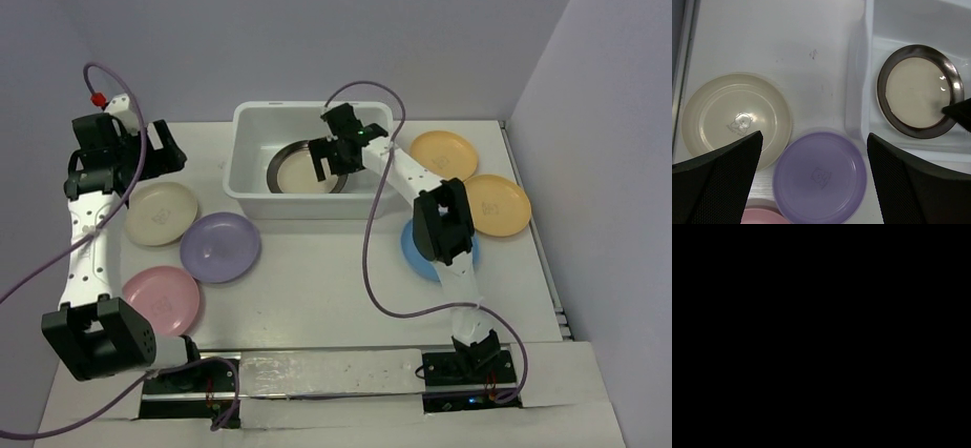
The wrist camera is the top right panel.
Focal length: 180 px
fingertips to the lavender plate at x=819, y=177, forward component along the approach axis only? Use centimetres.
Around 6.1 centimetres forward.
